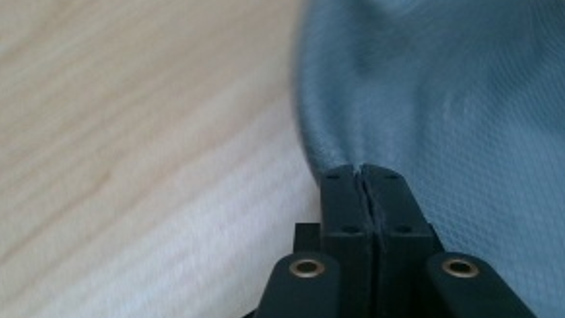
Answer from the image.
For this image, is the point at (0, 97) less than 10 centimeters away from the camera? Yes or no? no
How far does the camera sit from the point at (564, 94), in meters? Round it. 0.16 meters from the camera.
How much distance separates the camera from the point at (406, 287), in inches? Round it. The point at (406, 287) sits about 3 inches away.
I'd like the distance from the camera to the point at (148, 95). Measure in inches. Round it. Close to 7 inches.
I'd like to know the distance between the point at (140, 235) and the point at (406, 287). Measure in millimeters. roughly 97 millimeters
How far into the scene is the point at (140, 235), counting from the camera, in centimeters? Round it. Depth: 14 centimeters.
